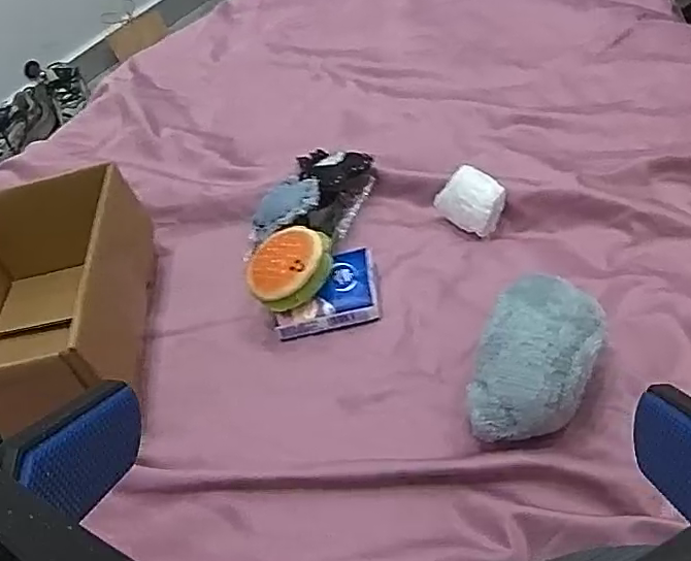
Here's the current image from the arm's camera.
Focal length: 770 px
**Quick one: the surface at column 488, row 45 or the surface at column 372, row 401, which is farther out from the camera?**
the surface at column 488, row 45

**From where this photo was taken, how far away is the fuzzy blue-grey plush @ column 536, row 356?**
about 39.9 cm

**Estimate the distance between the camera and the surface at column 590, row 110.**
about 60.8 cm

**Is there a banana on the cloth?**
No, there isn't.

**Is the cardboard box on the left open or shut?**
The cardboard box is open.

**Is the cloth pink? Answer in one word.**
Yes

